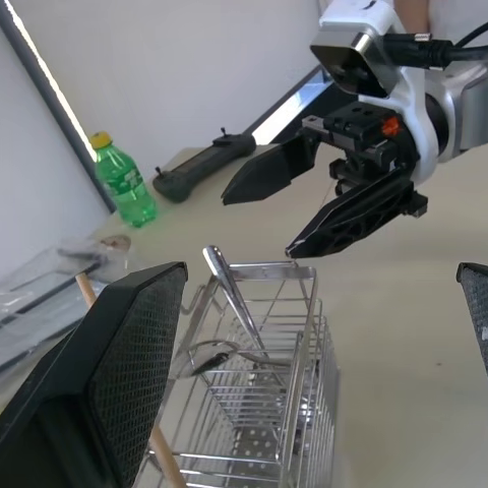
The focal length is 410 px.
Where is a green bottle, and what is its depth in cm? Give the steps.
Position in the image: (117, 172)
Edges: (95, 134), (147, 222)
Span in the image = sqrt((147 - 95)**2 + (222 - 134)**2) = 102 px
Physical span ~ 15.6 cm
Distance = focal length * physical span / span in the image = 410 * 15.6 / 102 = 62.7 cm
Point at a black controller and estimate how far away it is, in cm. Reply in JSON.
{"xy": [174, 183], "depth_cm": 70.3}
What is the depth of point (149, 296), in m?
0.08
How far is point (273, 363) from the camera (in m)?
0.29
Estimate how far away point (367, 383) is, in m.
0.35
